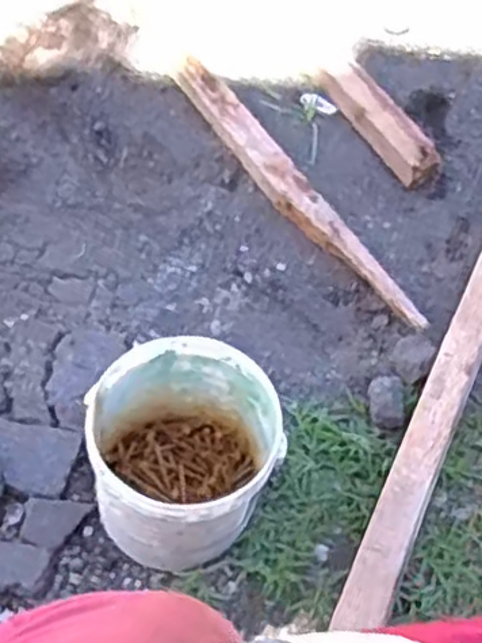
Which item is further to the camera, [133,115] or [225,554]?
[133,115]

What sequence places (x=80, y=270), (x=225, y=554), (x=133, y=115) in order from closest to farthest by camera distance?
(x=225, y=554) → (x=80, y=270) → (x=133, y=115)

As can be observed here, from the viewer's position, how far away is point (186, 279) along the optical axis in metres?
1.057

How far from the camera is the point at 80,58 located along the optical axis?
1261 millimetres

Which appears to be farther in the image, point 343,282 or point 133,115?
point 133,115

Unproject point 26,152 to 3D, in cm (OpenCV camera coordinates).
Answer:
(-28.6, -22.5, 115.6)

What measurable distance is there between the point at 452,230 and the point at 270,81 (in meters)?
0.356

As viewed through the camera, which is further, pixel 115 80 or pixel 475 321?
pixel 115 80

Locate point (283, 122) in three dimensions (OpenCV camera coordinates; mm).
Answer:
(61, -280, 1199)

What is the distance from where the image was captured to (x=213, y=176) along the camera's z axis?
3.765ft

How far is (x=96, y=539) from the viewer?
89.6cm

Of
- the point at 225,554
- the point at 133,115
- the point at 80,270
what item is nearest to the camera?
the point at 225,554

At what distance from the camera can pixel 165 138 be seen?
1.184 metres

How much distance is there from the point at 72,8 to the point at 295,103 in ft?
1.259

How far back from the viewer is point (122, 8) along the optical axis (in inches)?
51.87

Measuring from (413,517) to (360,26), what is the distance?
32.16 inches

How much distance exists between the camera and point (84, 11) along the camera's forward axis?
4.321 ft

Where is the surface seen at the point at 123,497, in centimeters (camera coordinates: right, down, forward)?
(-10.0, 15.2, 71.8)

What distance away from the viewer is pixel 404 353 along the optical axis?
978mm

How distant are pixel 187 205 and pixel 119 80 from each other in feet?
0.807

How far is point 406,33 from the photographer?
130.9 centimetres

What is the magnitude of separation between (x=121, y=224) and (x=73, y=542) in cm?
41.3

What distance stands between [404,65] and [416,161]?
0.806ft
